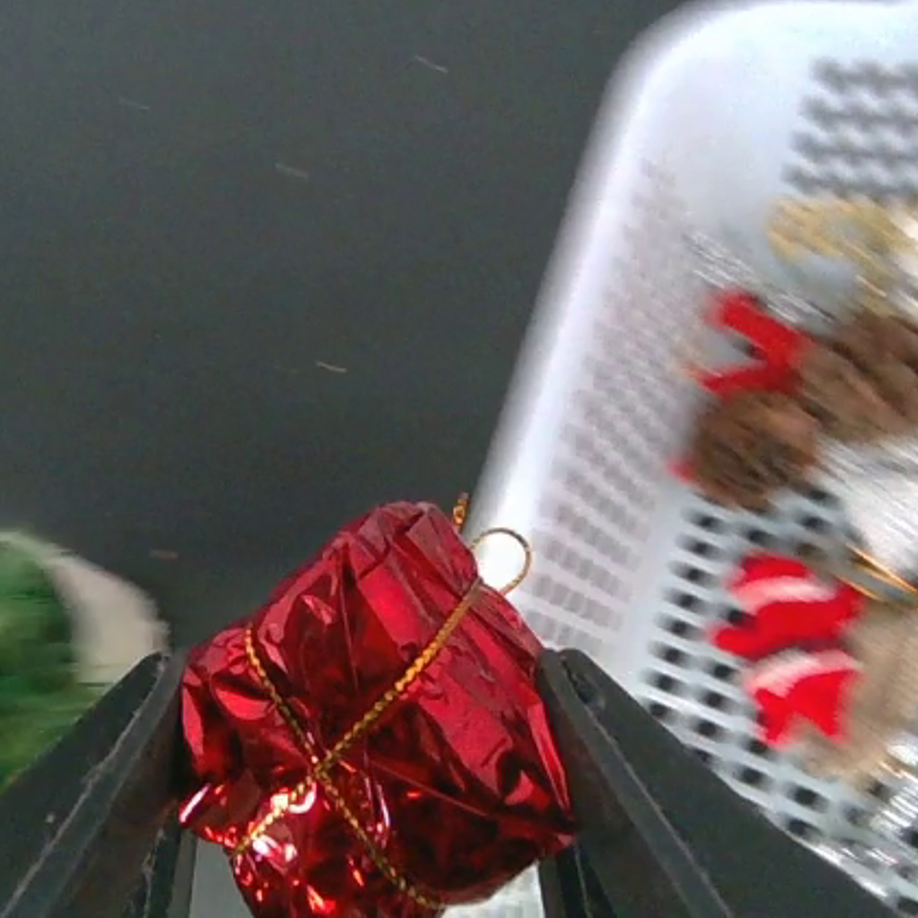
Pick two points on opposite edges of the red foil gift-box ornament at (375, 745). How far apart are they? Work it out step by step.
Actual size ≈ 3.7 cm
Edges: (230, 852), (529, 633)
Size in the image = √((529 - 230)² + (852 - 633)²) = 371 px
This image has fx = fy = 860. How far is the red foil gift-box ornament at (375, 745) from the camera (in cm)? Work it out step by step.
Depth = focal length × actual size / size in the image = 860 × 3.7 / 371 = 8.6 cm
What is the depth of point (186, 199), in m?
0.425
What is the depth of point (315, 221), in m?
0.396
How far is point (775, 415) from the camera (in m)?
0.262
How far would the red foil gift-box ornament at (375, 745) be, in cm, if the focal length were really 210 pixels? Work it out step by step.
Depth = focal length × actual size / size in the image = 210 × 3.7 / 371 = 2.1 cm
